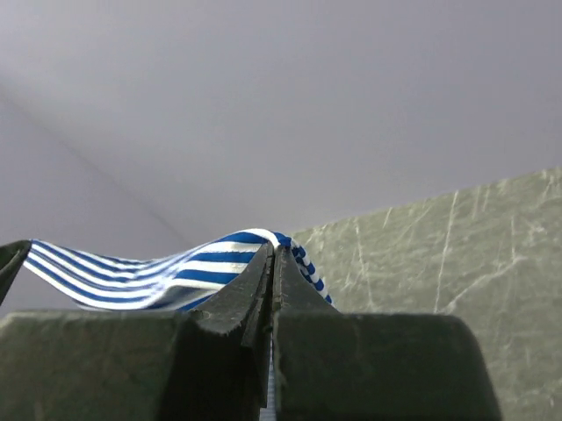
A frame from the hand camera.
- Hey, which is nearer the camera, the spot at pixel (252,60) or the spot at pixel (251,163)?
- The spot at pixel (252,60)
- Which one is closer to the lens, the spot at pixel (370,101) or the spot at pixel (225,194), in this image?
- The spot at pixel (370,101)
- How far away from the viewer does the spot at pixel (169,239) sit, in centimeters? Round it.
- 110 centimetres
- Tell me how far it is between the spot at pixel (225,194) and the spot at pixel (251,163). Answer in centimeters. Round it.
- 15 centimetres
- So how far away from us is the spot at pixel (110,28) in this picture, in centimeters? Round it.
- 62 centimetres
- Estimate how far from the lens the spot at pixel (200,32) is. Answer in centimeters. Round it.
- 59 centimetres
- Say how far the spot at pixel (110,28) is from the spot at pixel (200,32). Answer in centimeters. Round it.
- 17 centimetres
